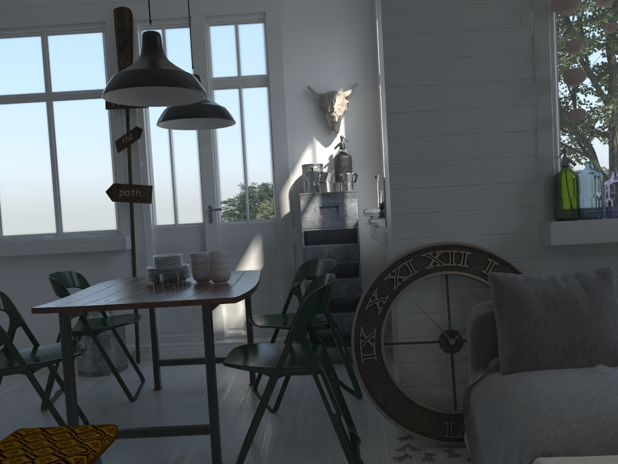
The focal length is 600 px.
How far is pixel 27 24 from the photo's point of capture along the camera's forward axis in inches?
232

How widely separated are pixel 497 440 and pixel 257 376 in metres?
2.42

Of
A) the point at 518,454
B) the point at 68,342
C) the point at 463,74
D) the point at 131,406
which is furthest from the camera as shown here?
the point at 131,406

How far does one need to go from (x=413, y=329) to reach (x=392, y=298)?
257mm

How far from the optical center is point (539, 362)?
281cm

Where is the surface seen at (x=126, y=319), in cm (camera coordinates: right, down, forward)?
(-145, 70, 476)

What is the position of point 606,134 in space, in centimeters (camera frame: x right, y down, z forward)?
(176, -57, 352)

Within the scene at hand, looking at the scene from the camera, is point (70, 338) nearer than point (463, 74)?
Yes

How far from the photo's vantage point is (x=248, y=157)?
5.94 meters

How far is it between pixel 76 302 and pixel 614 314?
9.23ft

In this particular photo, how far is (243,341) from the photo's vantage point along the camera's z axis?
581 centimetres

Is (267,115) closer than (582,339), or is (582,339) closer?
(582,339)

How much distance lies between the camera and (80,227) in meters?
6.01

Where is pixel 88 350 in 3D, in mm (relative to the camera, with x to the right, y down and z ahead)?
(-1955, 1051, 5283)

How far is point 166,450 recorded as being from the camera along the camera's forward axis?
3489 millimetres

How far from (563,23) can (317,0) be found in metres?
2.88

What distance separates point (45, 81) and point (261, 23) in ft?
7.28

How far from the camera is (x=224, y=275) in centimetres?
386

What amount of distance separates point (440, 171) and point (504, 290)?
0.87 m

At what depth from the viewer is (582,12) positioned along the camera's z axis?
11.5 feet

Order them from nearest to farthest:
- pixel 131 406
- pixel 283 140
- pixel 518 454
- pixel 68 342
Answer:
pixel 518 454 → pixel 68 342 → pixel 131 406 → pixel 283 140

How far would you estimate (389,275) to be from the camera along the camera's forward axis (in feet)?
11.3

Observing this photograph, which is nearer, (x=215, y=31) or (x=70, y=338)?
(x=70, y=338)
